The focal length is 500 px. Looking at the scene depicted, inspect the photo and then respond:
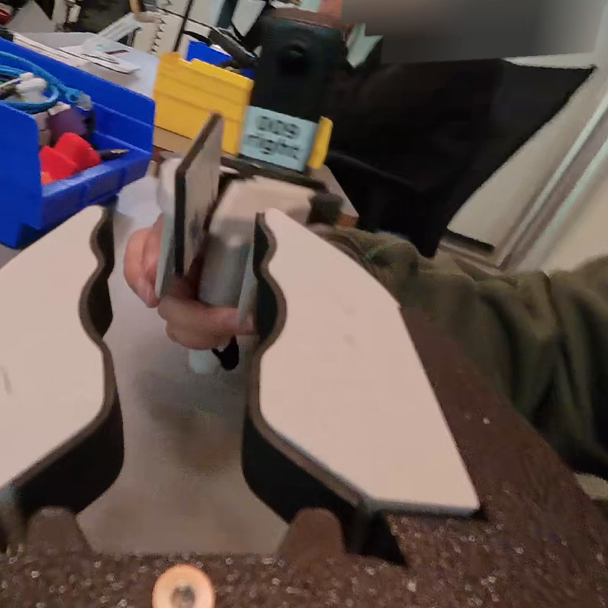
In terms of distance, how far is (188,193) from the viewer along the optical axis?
0.431ft

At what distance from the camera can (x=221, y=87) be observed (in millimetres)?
720

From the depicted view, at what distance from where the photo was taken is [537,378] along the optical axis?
0.420m

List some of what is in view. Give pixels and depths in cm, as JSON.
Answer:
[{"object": "yellow bin", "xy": [201, 94], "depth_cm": 72.3}]

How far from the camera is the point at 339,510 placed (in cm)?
7.0

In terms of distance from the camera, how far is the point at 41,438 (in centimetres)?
6.4

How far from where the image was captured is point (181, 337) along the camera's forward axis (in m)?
0.256

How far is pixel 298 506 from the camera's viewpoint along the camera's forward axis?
0.076 m

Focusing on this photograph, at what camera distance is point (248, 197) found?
169 mm
